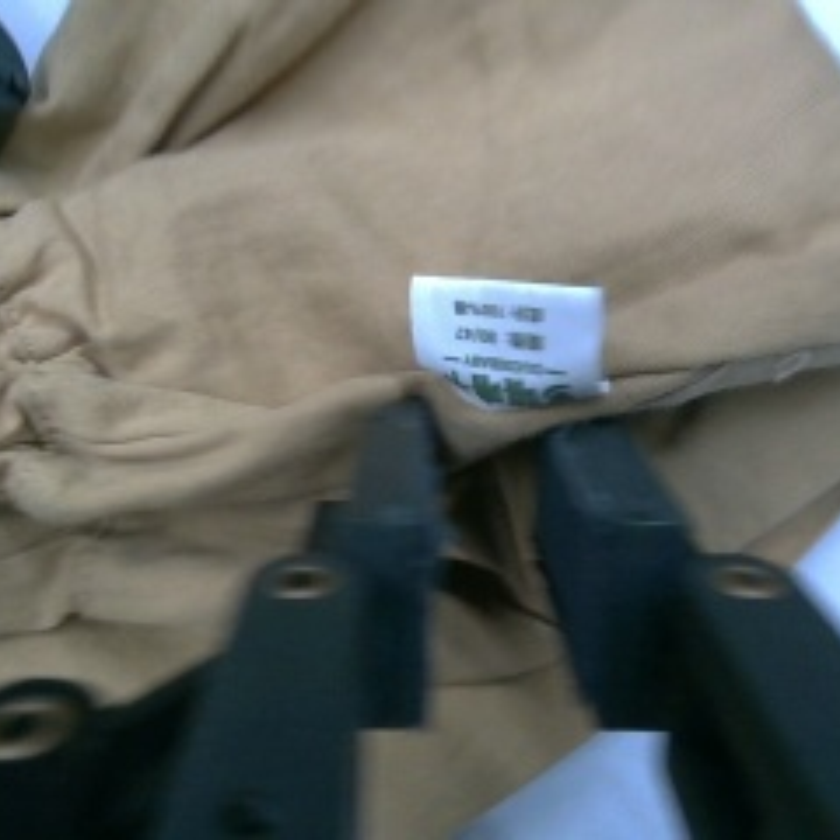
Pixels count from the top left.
What is the length of the white label at [509, 344] at its widest or tallest, whichever is longer?
2.3 centimetres
